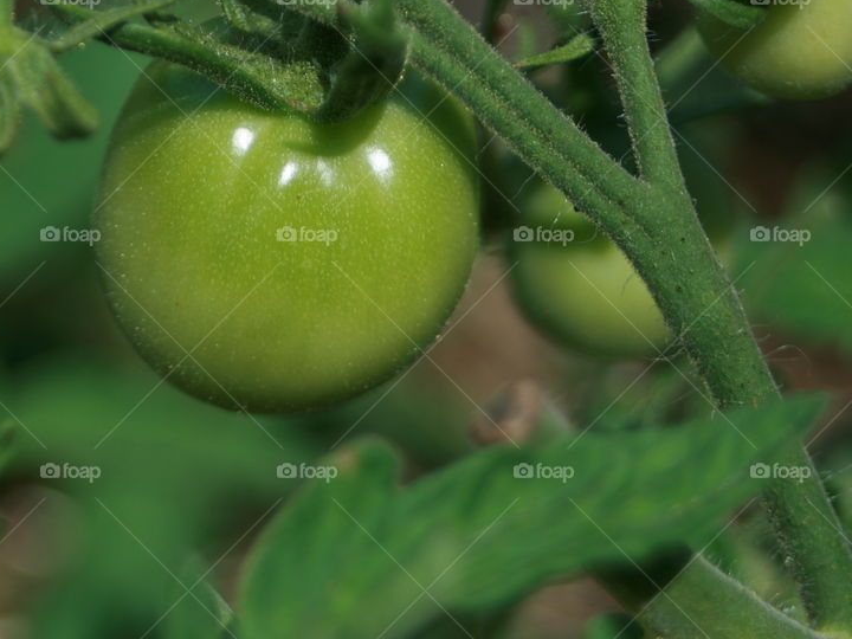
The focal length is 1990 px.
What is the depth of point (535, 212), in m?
0.260
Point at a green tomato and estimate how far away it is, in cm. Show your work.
Position in the image: (283, 239)
Edge pixels: (98, 243), (475, 236)
Span in pixels = sqrt((475 - 98)**2 + (243 - 236)**2) = 377 px
Real span ~ 4.4 cm
Depth = focal length * real span / span in pixels = 1990 * 4.4 / 377 = 23.2 cm
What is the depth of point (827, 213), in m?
0.299
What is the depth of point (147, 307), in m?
0.236
